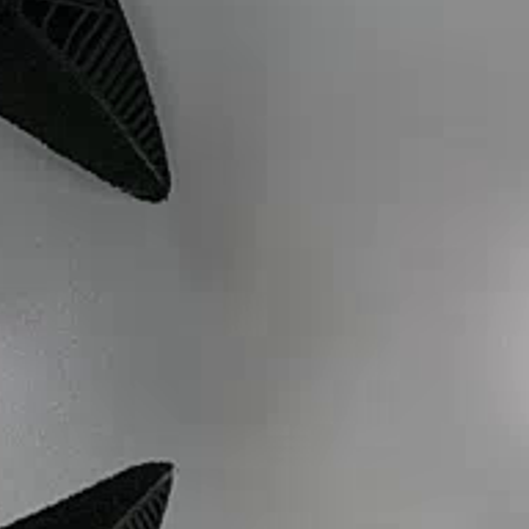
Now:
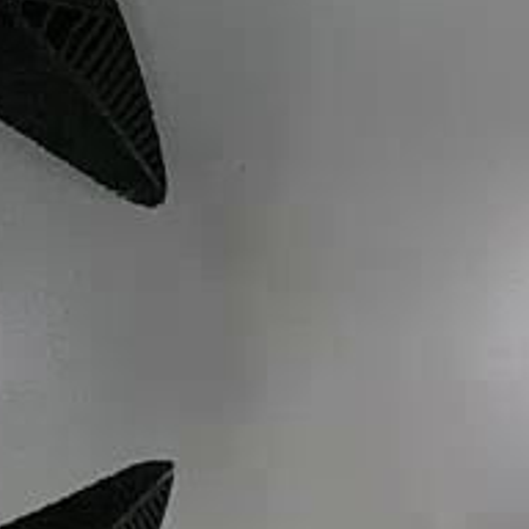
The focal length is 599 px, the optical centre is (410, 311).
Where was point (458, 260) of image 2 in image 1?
[406, 218]
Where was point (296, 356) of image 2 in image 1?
[238, 336]
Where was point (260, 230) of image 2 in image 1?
[174, 188]
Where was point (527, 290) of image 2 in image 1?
[491, 251]
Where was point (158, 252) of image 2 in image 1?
[62, 218]
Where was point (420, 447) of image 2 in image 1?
[395, 439]
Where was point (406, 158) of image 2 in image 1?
[328, 98]
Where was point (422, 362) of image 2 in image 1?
[383, 339]
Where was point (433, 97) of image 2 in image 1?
[350, 25]
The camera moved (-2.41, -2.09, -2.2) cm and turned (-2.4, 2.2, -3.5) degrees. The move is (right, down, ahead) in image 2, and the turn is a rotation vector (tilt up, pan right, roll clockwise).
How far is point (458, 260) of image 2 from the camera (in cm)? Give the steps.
Match in image 1: (406, 218)
Lens distortion: small
Corrected for the turn = (406, 218) rotated by (2.4, -2.2, 3.5) degrees = (389, 191)
Shift in x = 389 - 458 = -69 px
Pixels from centre = 389 - 410 = -21 px
Depth = (focal length * move right - pixels from centre * move ahead) / shift = (599 * (-2.41) - (-21) * (-2.2)) / (-69) = (-1443.59 - 46.2) / (-69) = -1489.79 / (-69) = 21.6 cm
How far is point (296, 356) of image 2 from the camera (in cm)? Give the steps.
Match in image 1: (238, 336)
Lens distortion: small
Corrected for the turn = (238, 336) rotated by (2.4, -2.2, 3.5) degrees = (212, 300)
Shift in x = 212 - 296 = -84 px
Pixels from centre = 212 - 410 = -198 px
Depth = (focal length * move right - pixels from centre * move ahead) / shift = (599 * (-2.41) - (-198) * (-2.2)) / (-84) = (-1443.59 - 435.6) / (-84) = -1879.19 / (-84) = 22.4 cm
